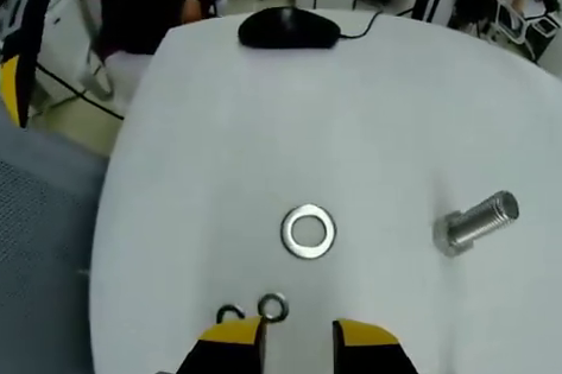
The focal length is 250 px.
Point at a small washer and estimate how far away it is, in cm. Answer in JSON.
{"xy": [307, 253], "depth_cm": 15.4}
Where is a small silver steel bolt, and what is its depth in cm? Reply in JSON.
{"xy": [458, 230], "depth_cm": 13.3}
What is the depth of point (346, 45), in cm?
22.4
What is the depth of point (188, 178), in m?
0.177
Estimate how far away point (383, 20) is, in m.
0.247
